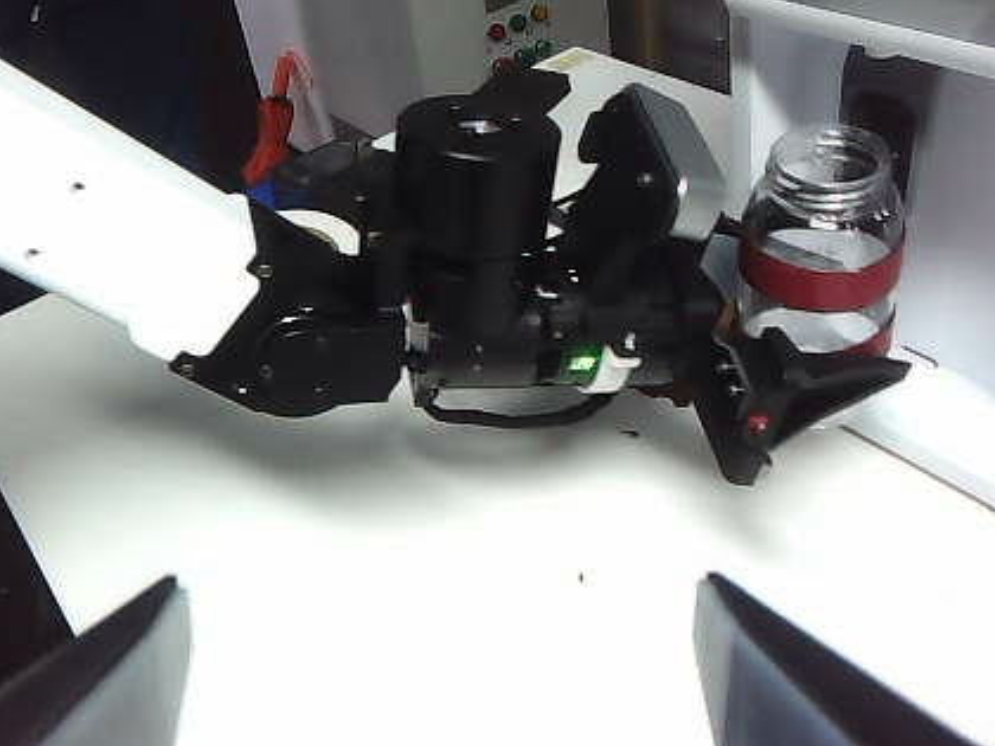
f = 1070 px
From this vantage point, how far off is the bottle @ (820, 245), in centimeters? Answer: 42.7cm
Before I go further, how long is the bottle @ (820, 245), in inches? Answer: 3.7in
